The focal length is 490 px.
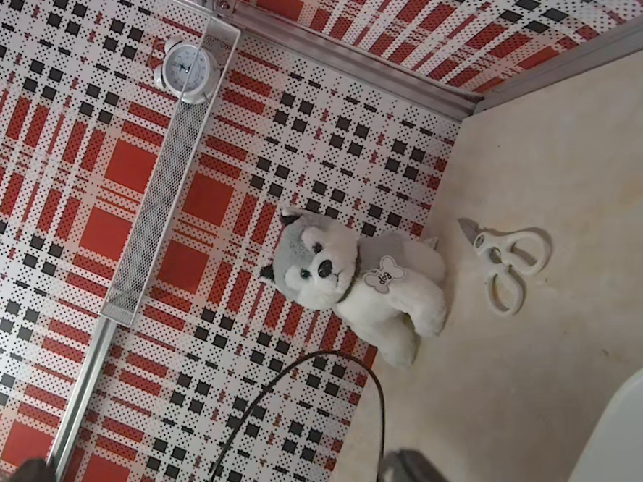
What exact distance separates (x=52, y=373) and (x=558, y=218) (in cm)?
76.0

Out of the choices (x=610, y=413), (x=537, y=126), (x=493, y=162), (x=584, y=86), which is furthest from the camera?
(x=493, y=162)

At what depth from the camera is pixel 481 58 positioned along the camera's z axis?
0.74 metres

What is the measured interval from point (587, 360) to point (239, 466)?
0.59 metres

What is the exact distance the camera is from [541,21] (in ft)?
2.04

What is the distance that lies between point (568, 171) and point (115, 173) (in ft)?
2.07

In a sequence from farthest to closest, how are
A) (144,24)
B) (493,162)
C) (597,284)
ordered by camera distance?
(144,24) → (493,162) → (597,284)

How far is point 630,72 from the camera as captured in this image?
0.52 m

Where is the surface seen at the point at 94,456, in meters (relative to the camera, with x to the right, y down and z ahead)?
(-0.389, 0.345, 0.786)

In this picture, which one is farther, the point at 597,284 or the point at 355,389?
the point at 355,389

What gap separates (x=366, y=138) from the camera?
0.86m

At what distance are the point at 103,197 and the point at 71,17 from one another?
0.30 metres

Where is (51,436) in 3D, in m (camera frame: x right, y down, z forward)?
(-0.466, 0.316, 0.776)

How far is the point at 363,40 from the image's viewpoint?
783mm

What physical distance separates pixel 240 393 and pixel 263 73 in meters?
0.51

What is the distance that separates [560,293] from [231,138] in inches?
20.49

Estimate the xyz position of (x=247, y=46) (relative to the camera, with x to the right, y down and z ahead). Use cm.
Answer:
(-12.9, -31.0, 80.8)

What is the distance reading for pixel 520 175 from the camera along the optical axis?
62.4cm

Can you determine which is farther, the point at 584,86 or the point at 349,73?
the point at 349,73

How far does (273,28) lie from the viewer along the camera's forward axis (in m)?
0.79

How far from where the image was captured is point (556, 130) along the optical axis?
0.59 meters

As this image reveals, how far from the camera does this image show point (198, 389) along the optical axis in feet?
2.68
